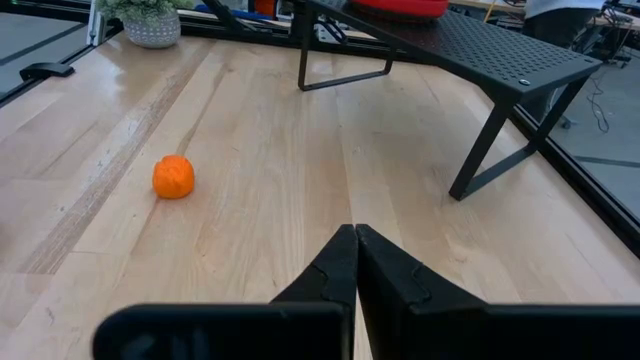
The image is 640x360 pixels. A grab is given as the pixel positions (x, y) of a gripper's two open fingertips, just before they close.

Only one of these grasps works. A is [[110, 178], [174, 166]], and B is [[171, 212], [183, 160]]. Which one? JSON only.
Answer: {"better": "B", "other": "slips"}

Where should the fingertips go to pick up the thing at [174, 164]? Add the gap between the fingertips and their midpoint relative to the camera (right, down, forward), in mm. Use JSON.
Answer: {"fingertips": [[142, 190], [205, 178]], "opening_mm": 59, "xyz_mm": [-144, 2, 317]}

